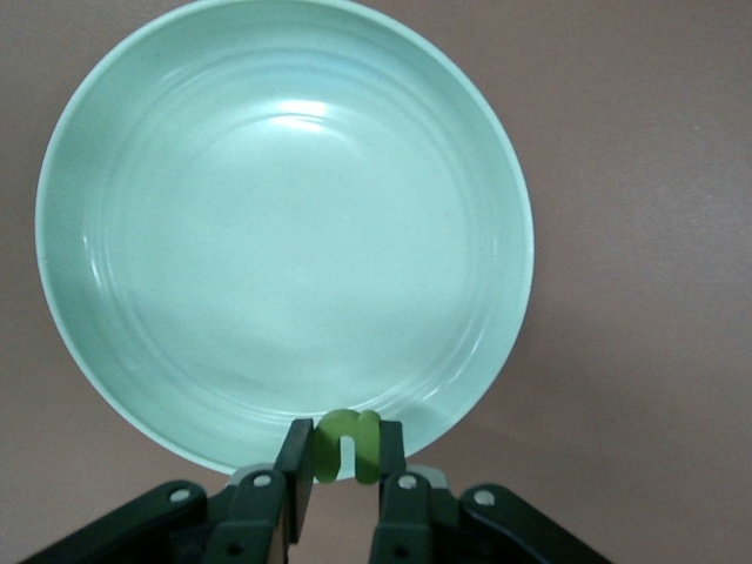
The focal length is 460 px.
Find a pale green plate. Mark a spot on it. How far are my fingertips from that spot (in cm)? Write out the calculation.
Where the fingertips would meet: pixel (349, 449), depth ≈ 16.4 cm
Pale green plate: pixel (282, 223), depth ≈ 20.0 cm
Forward = object depth - fingertip depth = 20.0 - 16.4 = 3.6 cm
Right of the fingertips ≈ -3.2 cm
Down from the fingertips ≈ -8.6 cm
Distance = √(forward² + right² + down²) = √(3.6² + (-3.2)² + (-8.6)²) = 9.9 cm
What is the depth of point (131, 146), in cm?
18.7
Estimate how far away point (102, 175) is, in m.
0.188
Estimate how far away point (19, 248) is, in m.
0.209
